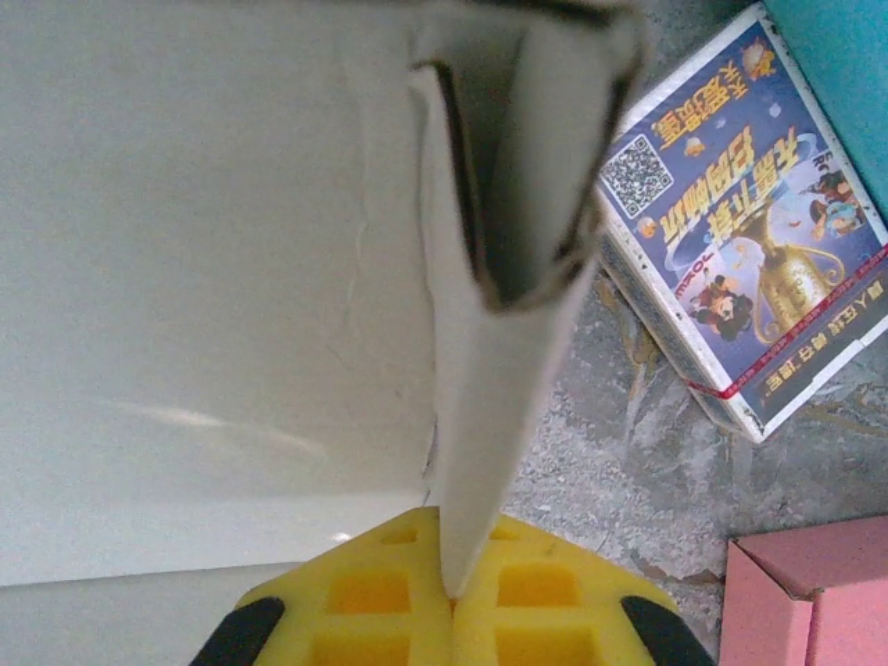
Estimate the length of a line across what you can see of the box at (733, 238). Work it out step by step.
Actual span: about 6.1 cm
Opposite edges: (634, 307), (847, 160)
Apparent span = sqrt((847 - 634)^2 + (307 - 160)^2) = 259 px
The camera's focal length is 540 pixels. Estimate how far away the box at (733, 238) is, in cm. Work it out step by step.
Depth = focal length * actual span / apparent span = 540 * 6.1 / 259 = 12.7 cm
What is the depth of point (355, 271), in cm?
12.6
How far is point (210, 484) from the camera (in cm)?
13.2
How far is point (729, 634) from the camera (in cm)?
16.5
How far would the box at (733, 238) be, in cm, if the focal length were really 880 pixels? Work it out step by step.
Depth = focal length * actual span / apparent span = 880 * 6.1 / 259 = 20.7 cm
